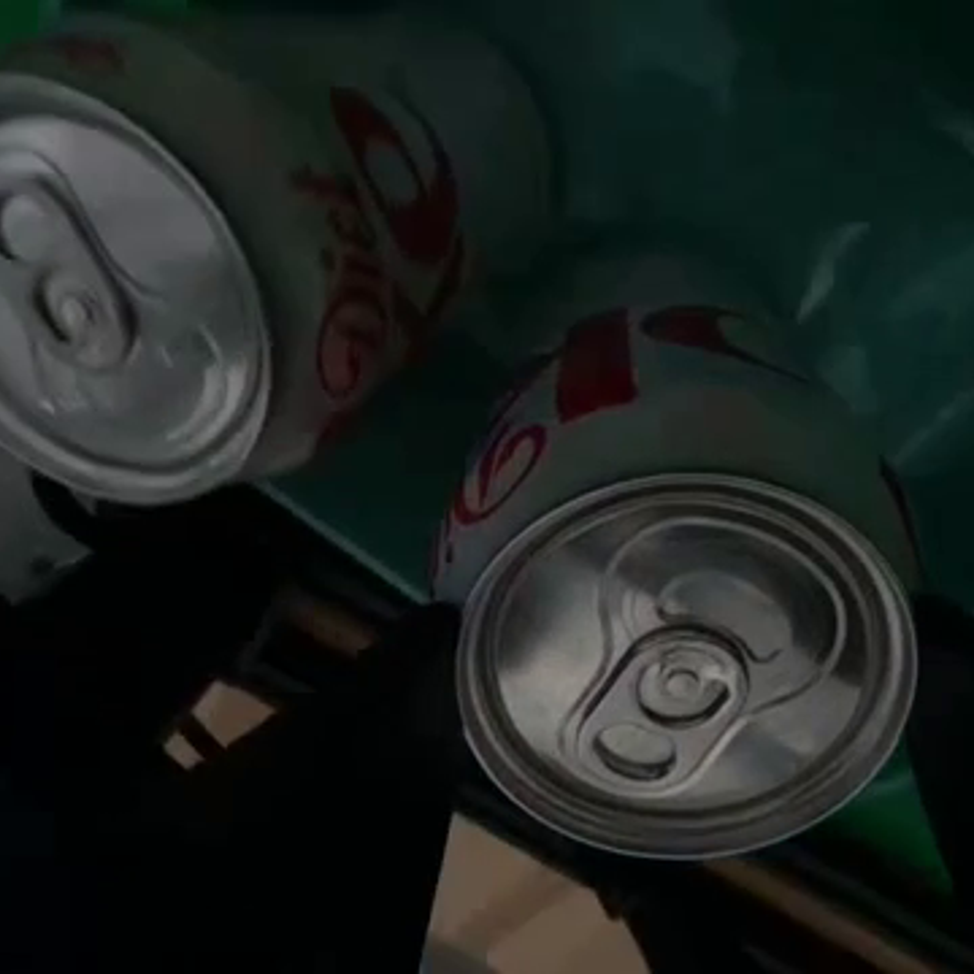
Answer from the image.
[request] how much further does the gripper need to advance to be level with the silver soda can @ (204, 204)
[reply] approximately 11 mm
[request] Move the jaws to point at the silver soda can @ (204, 204): how far each way?
[reply] 54 mm left, 53 mm up
